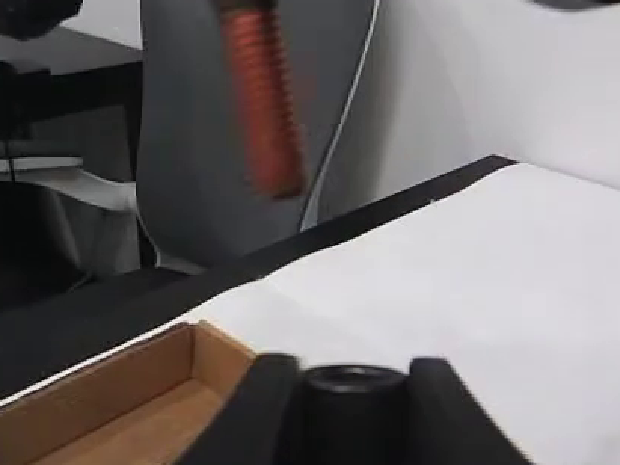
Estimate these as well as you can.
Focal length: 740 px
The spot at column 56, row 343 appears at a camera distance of 54.5 cm.
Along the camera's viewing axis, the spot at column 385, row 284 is 60.2 cm out.
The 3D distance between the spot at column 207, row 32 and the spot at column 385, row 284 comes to 58.4 cm.
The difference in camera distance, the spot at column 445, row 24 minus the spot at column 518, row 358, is 36.6 cm.
